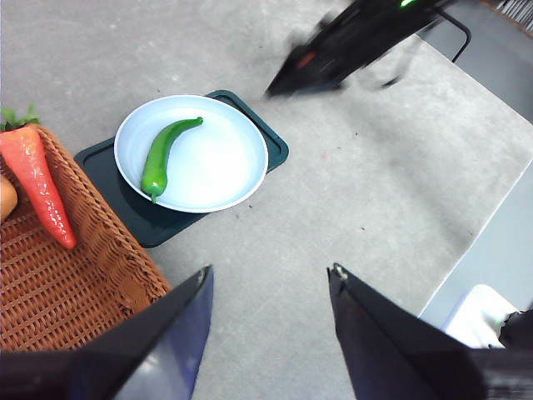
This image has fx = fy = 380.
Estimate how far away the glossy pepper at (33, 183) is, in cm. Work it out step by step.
Actual size ≈ 11.5 cm
Edges: (15, 129), (51, 234)
Apparent size = √((51 − 15)² + (234 − 129)²) = 111 px
Depth = focal length × actual size ÷ apparent size = 380 × 11.5 ÷ 111 = 39.4 cm
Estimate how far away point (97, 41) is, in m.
0.599
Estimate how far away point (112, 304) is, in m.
0.394
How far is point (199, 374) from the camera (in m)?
0.389
